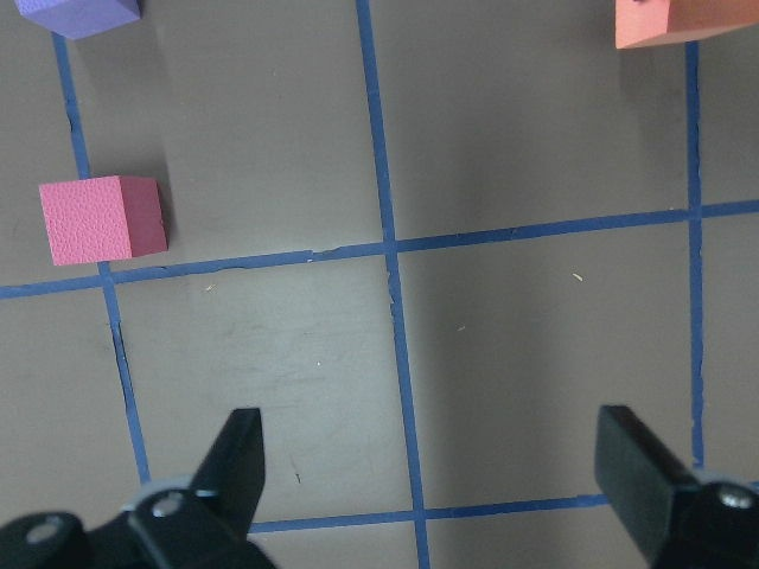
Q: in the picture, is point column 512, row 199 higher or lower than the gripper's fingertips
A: Higher.
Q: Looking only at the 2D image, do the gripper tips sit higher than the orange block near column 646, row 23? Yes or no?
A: No.
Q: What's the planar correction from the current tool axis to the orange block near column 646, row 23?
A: 148mm to the right, 161mm up.
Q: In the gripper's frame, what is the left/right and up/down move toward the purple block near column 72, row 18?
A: 243mm to the left, 174mm up.
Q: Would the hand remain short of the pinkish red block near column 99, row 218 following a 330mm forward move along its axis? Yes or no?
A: No.
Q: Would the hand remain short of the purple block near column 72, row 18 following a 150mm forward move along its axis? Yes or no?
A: Yes.
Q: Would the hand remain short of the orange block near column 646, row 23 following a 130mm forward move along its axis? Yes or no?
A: Yes.
